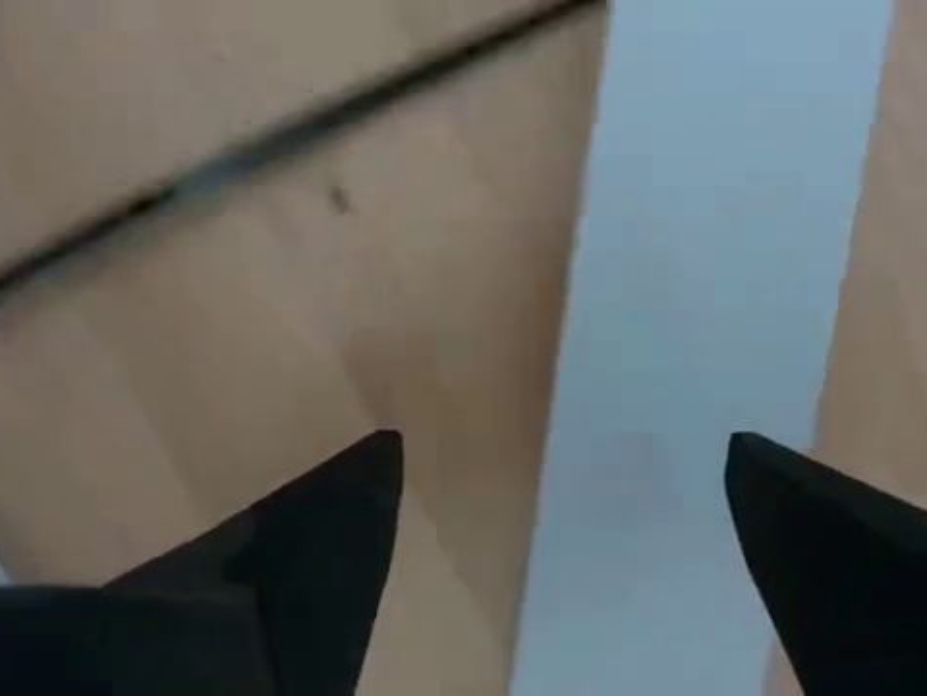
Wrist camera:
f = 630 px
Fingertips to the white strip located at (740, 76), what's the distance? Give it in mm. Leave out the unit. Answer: 80
